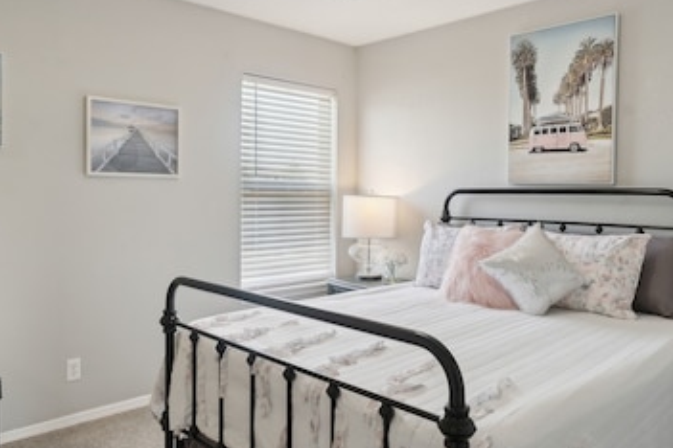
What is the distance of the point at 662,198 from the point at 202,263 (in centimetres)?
275

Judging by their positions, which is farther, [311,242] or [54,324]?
[311,242]

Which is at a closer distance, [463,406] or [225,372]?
[463,406]

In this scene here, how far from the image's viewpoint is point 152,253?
3.38m

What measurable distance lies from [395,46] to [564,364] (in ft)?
9.77

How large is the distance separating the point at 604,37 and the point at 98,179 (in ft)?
9.94

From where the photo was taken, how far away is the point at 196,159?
3554mm

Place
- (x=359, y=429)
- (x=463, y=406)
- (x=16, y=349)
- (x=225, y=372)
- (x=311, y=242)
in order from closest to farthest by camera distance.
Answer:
(x=463, y=406) → (x=359, y=429) → (x=225, y=372) → (x=16, y=349) → (x=311, y=242)

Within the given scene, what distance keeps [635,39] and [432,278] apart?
1778 millimetres

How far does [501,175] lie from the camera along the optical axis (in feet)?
11.9

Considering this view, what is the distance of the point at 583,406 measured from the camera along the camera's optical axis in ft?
5.41

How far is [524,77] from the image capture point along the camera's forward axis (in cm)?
345

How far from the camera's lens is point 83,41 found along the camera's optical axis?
3013 mm

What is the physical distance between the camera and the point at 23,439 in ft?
9.48

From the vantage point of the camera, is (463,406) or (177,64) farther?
(177,64)

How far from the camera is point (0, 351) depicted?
2817mm

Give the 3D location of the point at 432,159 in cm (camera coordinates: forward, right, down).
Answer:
(402, 70, -48)

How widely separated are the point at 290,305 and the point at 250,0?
2.31 m

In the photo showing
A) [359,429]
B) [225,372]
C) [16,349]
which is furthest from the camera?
[16,349]

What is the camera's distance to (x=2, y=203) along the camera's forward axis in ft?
9.13

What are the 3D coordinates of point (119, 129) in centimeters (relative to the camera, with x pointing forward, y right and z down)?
(317, -129, -57)

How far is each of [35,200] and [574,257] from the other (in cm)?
288

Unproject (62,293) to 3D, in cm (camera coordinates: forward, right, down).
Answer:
(302, -154, 38)
